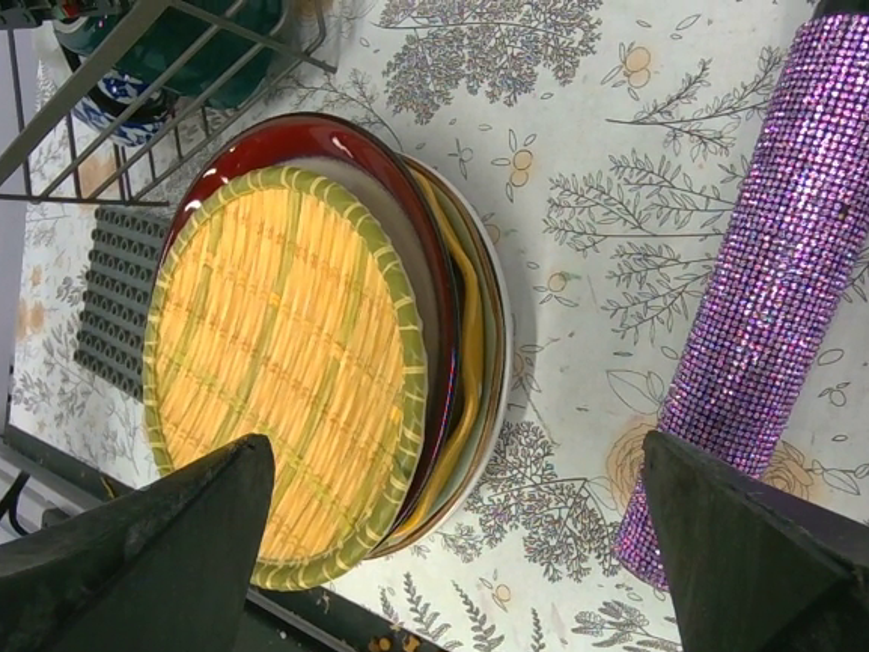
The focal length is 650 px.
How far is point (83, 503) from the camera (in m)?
0.518
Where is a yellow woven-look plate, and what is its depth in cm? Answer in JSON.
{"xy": [282, 347], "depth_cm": 28.9}
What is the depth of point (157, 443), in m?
0.323
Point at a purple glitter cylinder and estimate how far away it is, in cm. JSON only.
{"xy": [859, 76], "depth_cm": 17.8}
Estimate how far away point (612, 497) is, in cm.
26.3
